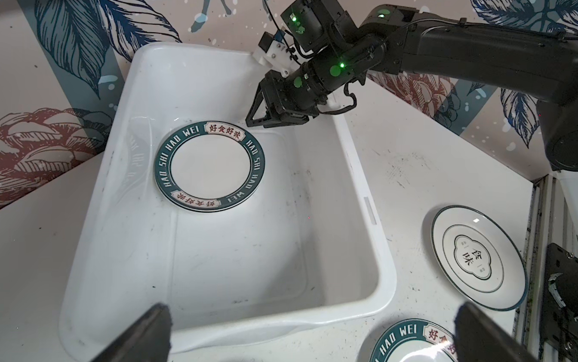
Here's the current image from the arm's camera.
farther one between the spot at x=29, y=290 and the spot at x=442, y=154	spot at x=442, y=154
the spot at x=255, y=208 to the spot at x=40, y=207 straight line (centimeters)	31
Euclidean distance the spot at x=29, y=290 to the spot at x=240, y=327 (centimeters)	30
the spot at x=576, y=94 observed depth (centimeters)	26
